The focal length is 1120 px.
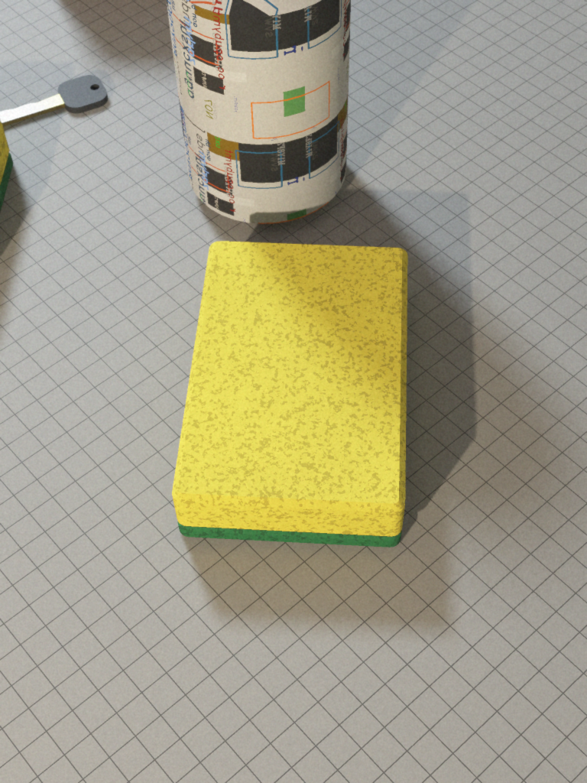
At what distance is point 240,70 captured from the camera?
371 millimetres

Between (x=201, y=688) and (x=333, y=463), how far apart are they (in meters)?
0.077

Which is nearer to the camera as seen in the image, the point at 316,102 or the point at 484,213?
the point at 316,102

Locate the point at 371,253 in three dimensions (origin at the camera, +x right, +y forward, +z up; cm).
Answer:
(2.7, 39.3, 4.8)

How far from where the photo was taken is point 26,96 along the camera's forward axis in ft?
1.587

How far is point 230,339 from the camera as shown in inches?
14.60

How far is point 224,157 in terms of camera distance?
405 millimetres

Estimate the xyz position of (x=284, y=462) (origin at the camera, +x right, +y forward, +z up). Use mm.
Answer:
(-3, 342, -22)

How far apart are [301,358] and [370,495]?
0.183ft

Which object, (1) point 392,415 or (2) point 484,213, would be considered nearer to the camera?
(1) point 392,415

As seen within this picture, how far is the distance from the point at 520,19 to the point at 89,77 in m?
0.195

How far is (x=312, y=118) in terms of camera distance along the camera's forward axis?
39.4 centimetres

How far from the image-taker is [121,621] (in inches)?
13.31

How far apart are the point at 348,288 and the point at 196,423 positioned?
7.4 cm

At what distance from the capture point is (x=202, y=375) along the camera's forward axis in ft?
1.189

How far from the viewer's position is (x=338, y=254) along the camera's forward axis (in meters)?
0.393

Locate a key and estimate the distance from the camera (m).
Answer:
[67,98], 0.478 m

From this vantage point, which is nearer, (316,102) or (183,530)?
(183,530)
